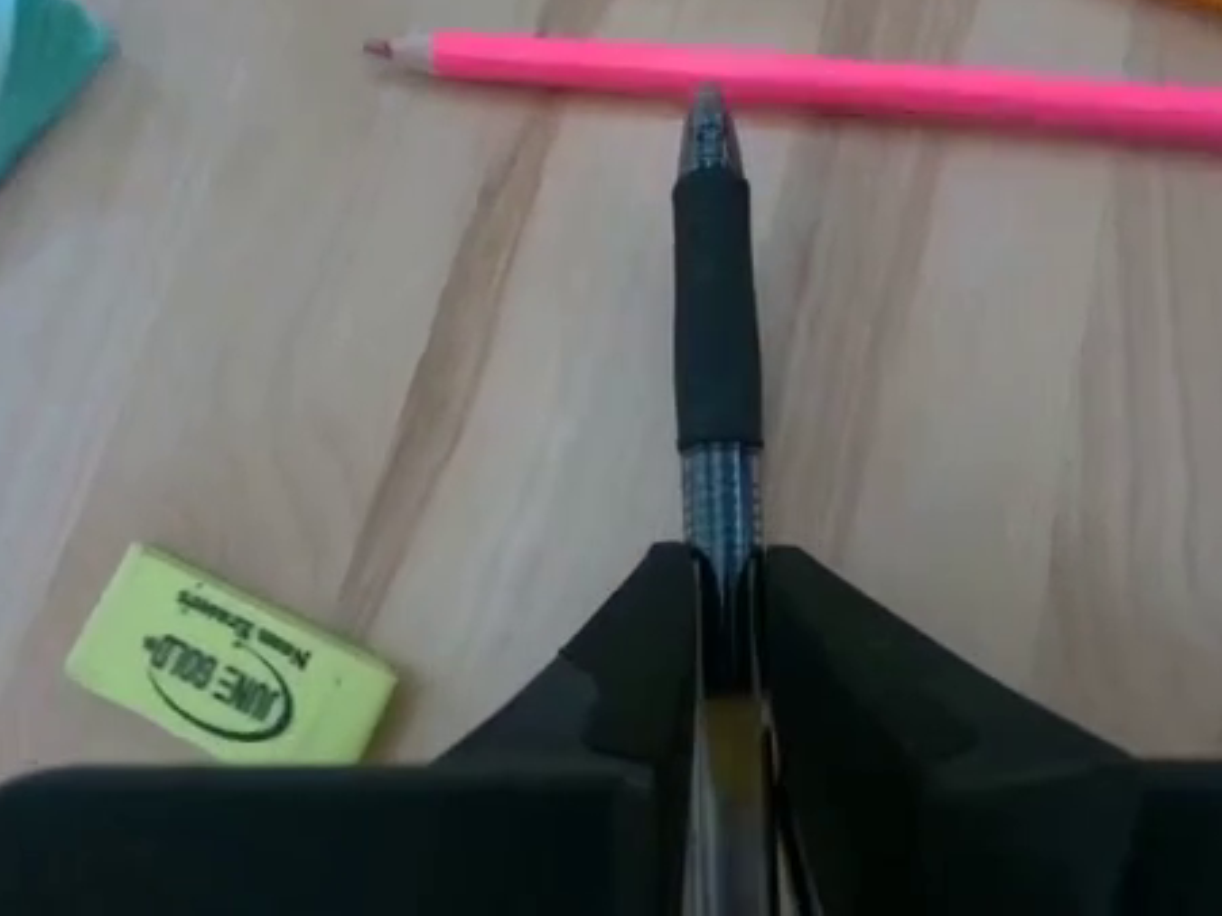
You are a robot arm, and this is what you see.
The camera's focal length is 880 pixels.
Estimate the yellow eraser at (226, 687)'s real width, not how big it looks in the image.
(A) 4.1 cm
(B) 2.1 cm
B
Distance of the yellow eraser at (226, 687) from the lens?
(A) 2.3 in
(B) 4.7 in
B
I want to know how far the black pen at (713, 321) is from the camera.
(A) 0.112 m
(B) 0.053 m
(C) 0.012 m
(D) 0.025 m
A
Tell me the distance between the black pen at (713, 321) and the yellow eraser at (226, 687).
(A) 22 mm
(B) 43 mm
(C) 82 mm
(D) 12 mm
C
